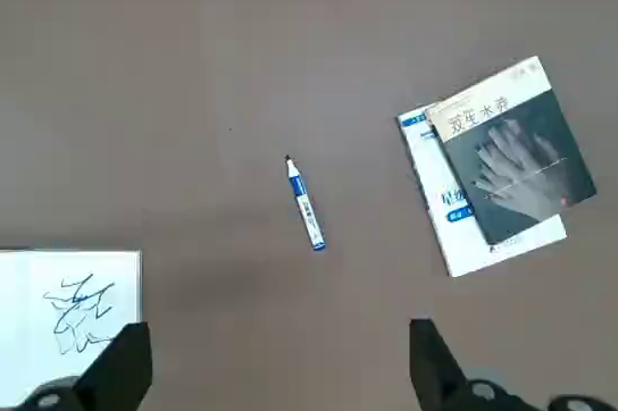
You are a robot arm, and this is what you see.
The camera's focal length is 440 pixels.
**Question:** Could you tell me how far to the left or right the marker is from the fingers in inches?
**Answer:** 0.2 inches right

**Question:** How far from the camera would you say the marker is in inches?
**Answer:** 23.5 inches

